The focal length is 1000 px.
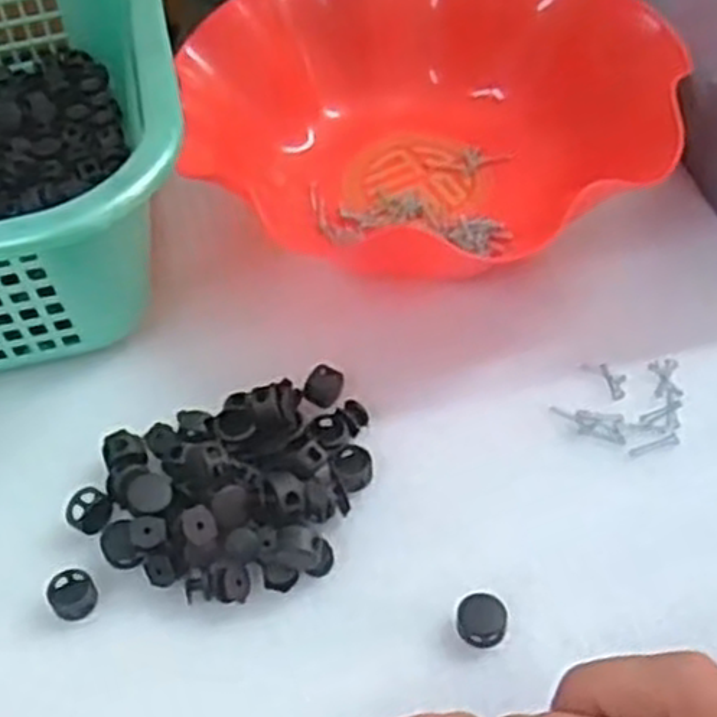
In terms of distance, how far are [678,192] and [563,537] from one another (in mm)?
202

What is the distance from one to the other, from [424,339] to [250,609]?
0.466 ft

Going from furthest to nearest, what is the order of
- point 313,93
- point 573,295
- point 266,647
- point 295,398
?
point 313,93 > point 573,295 > point 295,398 > point 266,647

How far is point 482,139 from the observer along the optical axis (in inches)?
20.23

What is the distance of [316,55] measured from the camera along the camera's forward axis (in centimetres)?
52.5

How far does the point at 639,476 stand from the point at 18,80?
0.409 metres

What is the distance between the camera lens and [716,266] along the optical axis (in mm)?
465

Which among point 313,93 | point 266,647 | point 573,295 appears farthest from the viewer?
point 313,93

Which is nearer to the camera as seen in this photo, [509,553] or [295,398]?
[509,553]

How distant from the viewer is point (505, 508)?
15.17 inches

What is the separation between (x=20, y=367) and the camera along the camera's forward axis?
17.02 inches

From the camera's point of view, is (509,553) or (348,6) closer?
(509,553)

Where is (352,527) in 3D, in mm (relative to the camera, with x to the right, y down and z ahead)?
(-2, 65, 379)

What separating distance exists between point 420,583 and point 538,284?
0.158m

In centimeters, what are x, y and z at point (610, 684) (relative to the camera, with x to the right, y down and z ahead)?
(6.4, 8.3, 25.5)

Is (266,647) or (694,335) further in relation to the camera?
(694,335)

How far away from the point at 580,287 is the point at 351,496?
152mm

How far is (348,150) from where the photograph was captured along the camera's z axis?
0.519 m

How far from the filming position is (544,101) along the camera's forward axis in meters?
0.501

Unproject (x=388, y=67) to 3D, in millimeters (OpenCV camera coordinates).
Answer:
(16, -154, 533)

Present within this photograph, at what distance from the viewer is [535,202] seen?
1.590 feet

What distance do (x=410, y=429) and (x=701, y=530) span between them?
4.54 inches

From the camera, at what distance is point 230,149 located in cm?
48.6
